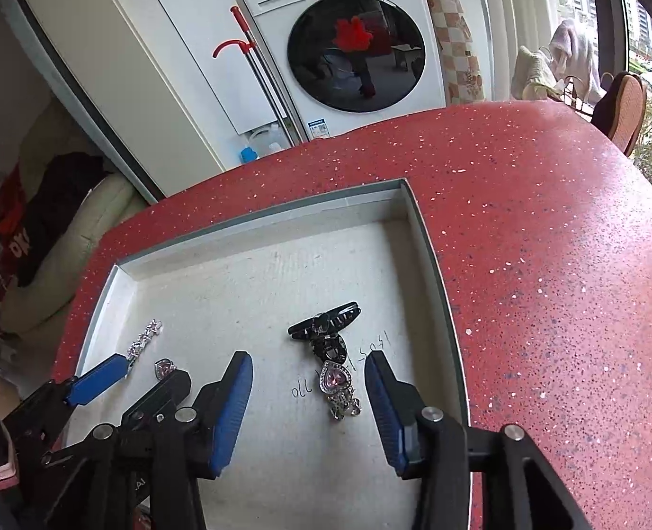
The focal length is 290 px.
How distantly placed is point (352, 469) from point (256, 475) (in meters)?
0.056

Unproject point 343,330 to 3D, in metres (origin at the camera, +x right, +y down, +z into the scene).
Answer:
(0.010, 0.039, 0.171)

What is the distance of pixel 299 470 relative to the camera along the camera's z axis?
12.7cm

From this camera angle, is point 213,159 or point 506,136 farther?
point 213,159

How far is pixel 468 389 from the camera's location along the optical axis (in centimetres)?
13.2

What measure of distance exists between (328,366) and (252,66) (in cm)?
87.9

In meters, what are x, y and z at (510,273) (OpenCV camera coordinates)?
(0.120, 0.003, 0.163)

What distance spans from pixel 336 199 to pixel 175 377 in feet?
0.520

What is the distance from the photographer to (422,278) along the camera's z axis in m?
0.170

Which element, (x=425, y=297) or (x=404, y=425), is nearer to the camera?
(x=404, y=425)

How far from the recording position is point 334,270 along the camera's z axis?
0.201 m

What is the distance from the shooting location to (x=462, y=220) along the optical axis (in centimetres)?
19.8

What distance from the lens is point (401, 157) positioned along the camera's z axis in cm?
26.2

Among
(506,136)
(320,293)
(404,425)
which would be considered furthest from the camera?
(506,136)

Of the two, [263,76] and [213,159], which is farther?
[213,159]

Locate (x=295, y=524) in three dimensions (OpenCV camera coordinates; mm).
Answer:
(-13, 136, 107)

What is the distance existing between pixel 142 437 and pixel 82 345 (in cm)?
31.8

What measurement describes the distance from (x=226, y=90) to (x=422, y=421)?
1204mm

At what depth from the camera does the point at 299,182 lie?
0.284 m

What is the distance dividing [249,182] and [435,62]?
3.318ft

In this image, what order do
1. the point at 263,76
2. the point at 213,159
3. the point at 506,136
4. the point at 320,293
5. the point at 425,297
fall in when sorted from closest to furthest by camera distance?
the point at 425,297, the point at 320,293, the point at 506,136, the point at 263,76, the point at 213,159

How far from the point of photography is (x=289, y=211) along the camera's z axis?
212 mm

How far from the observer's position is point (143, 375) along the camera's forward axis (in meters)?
0.193
